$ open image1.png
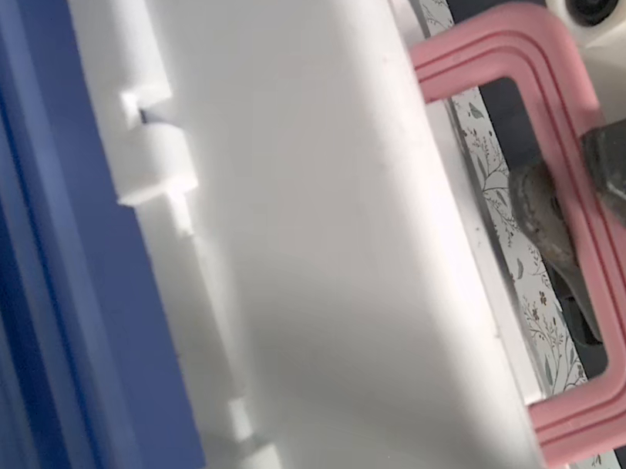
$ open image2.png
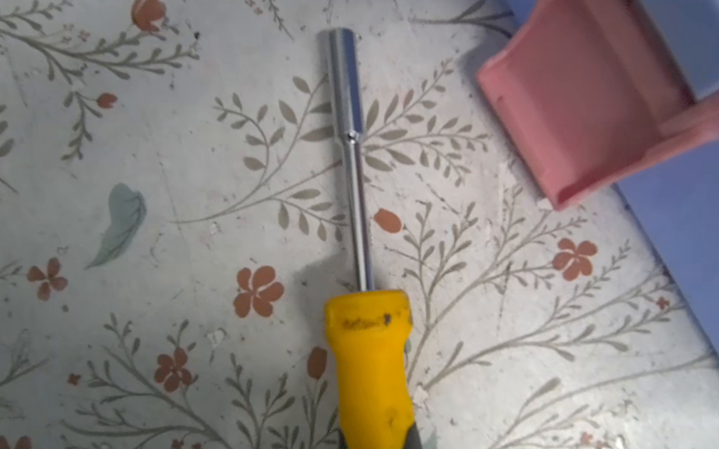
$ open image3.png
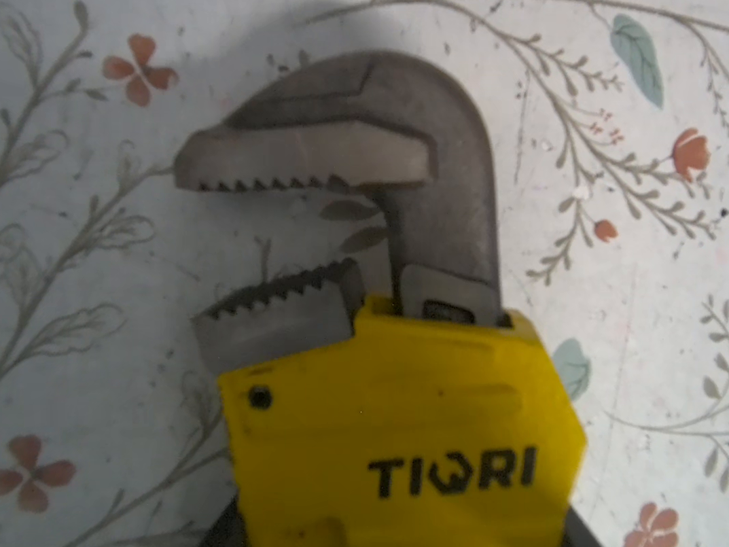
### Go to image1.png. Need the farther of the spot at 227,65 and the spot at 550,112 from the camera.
spot at 550,112

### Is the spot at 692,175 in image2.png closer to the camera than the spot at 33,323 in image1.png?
Yes

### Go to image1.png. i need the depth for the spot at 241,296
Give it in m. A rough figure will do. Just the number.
0.10

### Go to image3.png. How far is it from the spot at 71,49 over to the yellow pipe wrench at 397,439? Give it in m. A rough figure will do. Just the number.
0.09

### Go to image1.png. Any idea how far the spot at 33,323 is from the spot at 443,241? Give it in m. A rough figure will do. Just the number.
0.11

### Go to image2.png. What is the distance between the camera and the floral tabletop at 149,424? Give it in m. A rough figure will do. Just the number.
0.13

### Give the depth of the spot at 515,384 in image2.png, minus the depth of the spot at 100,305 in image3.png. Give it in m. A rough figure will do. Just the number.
0.04

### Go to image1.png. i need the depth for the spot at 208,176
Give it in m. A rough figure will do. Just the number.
0.11

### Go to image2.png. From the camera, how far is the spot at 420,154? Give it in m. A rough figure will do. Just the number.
0.14

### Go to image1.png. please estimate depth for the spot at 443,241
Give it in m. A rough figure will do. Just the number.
0.09

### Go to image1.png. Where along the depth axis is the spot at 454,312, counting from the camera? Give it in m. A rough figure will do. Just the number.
0.09

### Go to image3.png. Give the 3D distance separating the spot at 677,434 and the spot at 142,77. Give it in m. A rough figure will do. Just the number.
0.15

